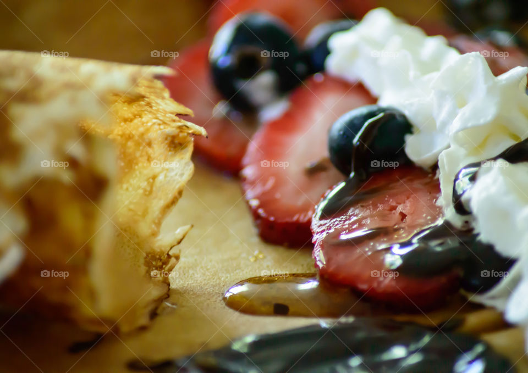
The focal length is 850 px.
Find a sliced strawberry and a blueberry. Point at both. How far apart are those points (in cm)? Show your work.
Sliced strawberry: at (292, 156), depth ≈ 13.0 cm
Blueberry: at (255, 61), depth ≈ 14.6 cm
Gap in the image plane ≈ 1.8 cm
Depth gap = 14.6 - 13.0 = 1.6 cm
Distance = √(gap in the image plane² + depth gap²) = √(1.8² + 1.6²) = 2.4 cm
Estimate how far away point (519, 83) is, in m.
0.110
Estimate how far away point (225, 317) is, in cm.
10.6
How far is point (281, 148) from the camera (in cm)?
13.2
